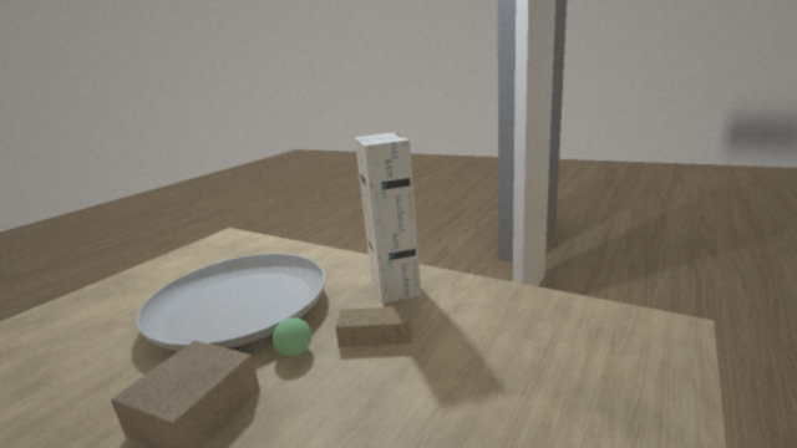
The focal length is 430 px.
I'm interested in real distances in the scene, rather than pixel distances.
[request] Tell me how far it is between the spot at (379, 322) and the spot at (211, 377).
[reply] 0.18 m
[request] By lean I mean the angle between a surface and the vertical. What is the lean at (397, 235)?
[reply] 0°
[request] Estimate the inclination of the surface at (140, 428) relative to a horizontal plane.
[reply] 90°
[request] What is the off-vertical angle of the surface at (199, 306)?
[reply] 90°
